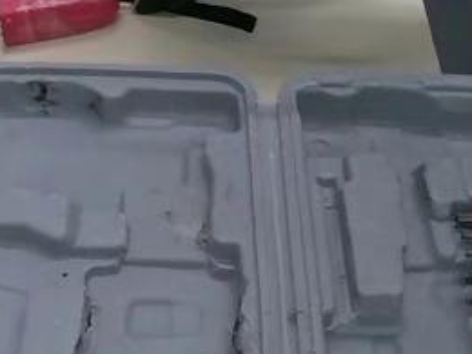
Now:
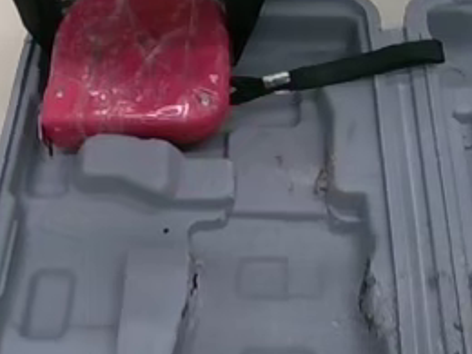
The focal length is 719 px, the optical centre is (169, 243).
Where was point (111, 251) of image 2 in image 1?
[14, 293]
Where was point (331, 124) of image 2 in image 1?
[212, 185]
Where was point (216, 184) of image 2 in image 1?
[111, 234]
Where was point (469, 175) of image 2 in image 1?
[327, 230]
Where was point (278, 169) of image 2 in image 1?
[166, 223]
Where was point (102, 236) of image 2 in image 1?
[6, 280]
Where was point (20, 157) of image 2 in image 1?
out of view
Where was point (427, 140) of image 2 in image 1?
[292, 200]
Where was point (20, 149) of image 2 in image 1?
out of view
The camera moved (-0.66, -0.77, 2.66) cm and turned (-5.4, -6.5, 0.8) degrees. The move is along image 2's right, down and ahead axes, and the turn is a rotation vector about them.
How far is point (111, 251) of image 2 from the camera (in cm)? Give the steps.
Match in image 1: (14, 293)
Lens distortion: small
Without the rotation = (14, 293) rotated by (5.4, 6.5, -0.8) degrees = (98, 226)
Disparity in y = 226 - 251 = -25 px
Pixels from centre = 226 - 243 = -17 px
Depth = (focal length * move down - pixels from centre * move ahead) / disparity = (719 * (-0.77) - (-17) * 2.66) / (-25) = (-553.63 - (-45.22)) / (-25) = -508.41 / (-25) = 20.3 cm
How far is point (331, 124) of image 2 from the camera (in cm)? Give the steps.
Match in image 1: (212, 185)
Lens distortion: small
Without the rotation = (212, 185) rotated by (5.4, 6.5, -0.8) degrees = (295, 114)
Disparity in x = 295 - 331 = -36 px
Pixels from centre = 295 - 169 = 126 px
Depth = (focal length * move right - pixels from centre * move ahead) / disparity = (719 * (-0.66) - 126 * 2.66) / (-36) = (-474.54 - 335.16) / (-36) = -809.7 / (-36) = 22.5 cm
